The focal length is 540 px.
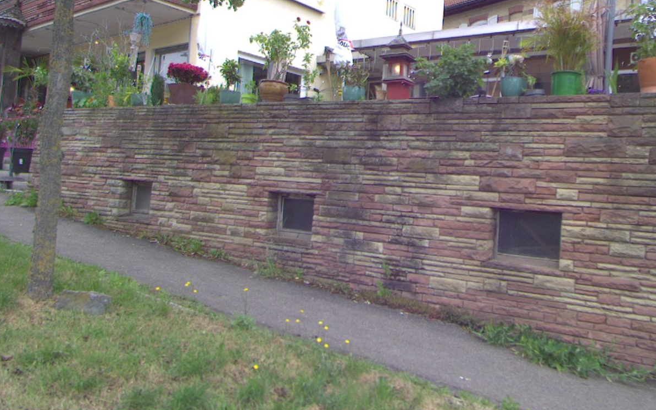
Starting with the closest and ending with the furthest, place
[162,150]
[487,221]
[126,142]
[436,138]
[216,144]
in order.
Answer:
1. [487,221]
2. [436,138]
3. [216,144]
4. [162,150]
5. [126,142]

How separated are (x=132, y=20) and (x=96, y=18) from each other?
901 mm

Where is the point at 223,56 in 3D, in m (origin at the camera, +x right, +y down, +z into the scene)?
(-2.40, -3.33, 12.91)

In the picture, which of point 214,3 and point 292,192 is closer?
point 214,3

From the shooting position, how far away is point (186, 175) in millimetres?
8126

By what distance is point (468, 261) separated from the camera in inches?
220

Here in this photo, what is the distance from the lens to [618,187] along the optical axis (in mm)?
4753

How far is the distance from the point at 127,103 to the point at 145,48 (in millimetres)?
5443

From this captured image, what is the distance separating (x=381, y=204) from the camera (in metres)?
6.25

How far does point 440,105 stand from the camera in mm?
5870

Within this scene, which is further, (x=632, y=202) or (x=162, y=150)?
(x=162, y=150)

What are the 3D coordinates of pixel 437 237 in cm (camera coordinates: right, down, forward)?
(119, 34, 581)

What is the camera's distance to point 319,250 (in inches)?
263

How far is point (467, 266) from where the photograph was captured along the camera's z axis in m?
5.58

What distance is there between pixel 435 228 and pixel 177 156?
14.0 feet

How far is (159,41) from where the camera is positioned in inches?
543

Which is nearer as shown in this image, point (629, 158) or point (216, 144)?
point (629, 158)

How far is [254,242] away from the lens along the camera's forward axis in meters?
7.33

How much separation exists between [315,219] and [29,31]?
38.7ft

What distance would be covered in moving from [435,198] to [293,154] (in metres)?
2.07

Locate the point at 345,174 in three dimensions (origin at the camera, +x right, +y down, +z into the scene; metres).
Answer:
(0.22, -0.36, 6.58)

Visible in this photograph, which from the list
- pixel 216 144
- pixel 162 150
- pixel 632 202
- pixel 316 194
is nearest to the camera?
pixel 632 202

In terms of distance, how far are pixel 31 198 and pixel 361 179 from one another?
22.0 feet
